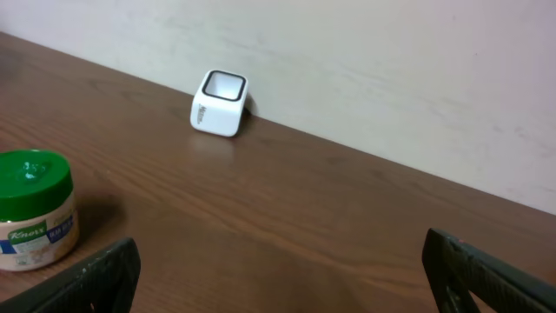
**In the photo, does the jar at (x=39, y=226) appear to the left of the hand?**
Yes.

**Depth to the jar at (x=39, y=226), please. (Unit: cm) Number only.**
21.5

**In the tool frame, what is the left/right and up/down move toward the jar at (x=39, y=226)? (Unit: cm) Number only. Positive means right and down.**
(-18.3, 6.8)

